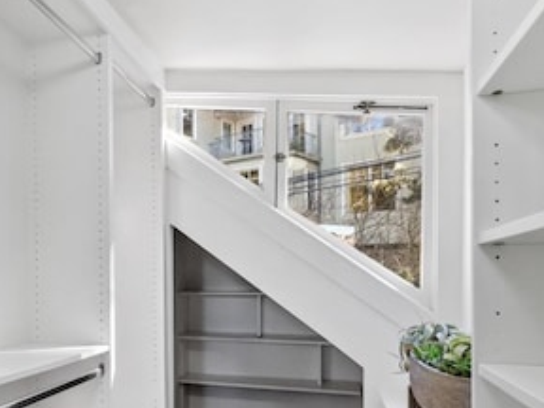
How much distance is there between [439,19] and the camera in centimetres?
260

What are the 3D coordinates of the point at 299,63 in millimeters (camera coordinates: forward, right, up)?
(3080, 105, 676)

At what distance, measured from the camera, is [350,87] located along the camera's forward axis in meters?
3.21

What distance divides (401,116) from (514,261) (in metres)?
2.25

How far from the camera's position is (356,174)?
3.58 metres

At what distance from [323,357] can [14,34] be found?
3098mm

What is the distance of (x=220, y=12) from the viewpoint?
2.35m

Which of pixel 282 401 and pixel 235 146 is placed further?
pixel 282 401

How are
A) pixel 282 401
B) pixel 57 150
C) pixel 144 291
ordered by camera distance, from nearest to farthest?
pixel 57 150 < pixel 144 291 < pixel 282 401

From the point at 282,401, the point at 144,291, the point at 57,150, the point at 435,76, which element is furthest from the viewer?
the point at 282,401

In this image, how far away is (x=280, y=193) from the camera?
3.53m

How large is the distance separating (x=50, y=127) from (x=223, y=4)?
79 centimetres

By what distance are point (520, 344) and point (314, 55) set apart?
76.1 inches

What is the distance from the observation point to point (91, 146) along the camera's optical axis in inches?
81.6

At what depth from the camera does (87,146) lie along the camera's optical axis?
81.7 inches

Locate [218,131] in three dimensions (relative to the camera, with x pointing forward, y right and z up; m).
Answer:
(3.56, -0.34, 0.42)

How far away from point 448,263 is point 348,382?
138 centimetres

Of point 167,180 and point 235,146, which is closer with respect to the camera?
point 167,180

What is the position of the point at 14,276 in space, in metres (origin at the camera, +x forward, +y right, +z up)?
(1.97, -0.92, -0.26)

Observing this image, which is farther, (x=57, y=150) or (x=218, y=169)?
(x=218, y=169)

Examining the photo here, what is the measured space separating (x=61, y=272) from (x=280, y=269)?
1219 millimetres

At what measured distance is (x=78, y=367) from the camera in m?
1.90

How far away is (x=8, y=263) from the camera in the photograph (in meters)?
1.93
